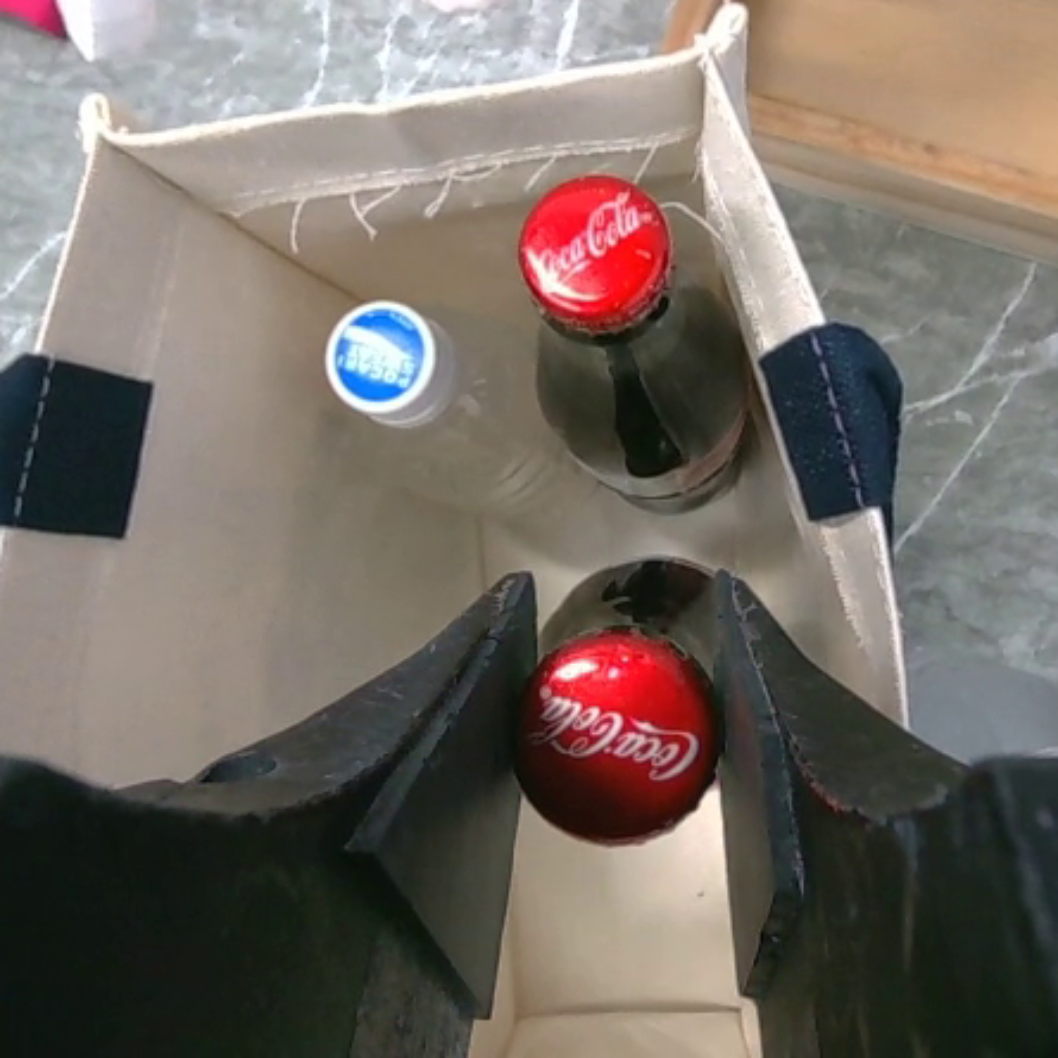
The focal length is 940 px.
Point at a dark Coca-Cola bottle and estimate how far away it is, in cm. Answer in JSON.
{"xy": [616, 733], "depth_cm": 8.5}
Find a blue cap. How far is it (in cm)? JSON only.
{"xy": [386, 360], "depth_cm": 24.1}
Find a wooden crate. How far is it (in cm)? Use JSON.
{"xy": [971, 60], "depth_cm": 44.5}
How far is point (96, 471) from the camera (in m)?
0.214
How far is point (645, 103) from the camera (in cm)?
19.7
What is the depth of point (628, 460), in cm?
25.7
